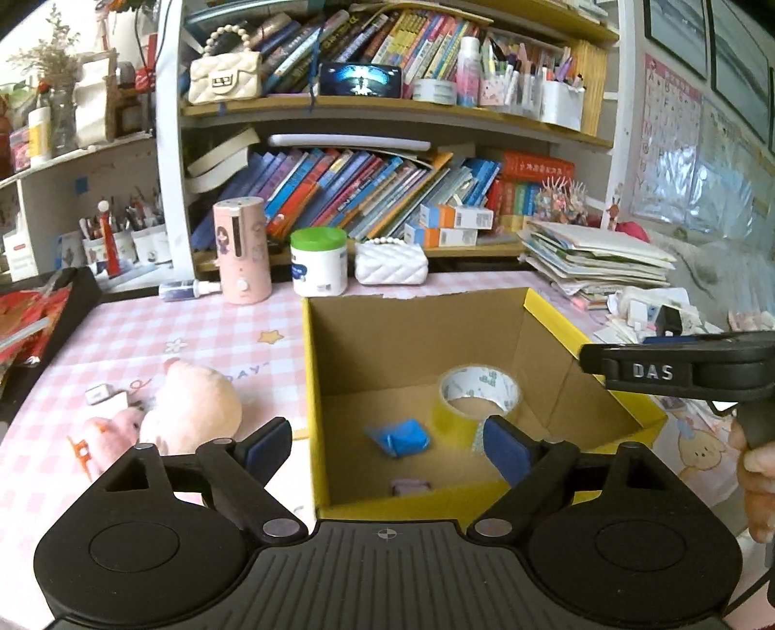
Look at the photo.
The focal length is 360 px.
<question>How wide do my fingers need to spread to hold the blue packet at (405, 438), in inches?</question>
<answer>1.2 in</answer>
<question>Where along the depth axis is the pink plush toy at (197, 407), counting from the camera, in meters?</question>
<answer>0.271 m</answer>
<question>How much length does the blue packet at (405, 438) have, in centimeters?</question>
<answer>4.5 cm</answer>
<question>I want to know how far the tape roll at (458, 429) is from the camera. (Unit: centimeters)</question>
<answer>32.0 cm</answer>
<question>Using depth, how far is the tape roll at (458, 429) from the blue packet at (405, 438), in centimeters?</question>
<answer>5.0 cm</answer>
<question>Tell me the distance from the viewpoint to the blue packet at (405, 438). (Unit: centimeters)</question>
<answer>31.2 cm</answer>
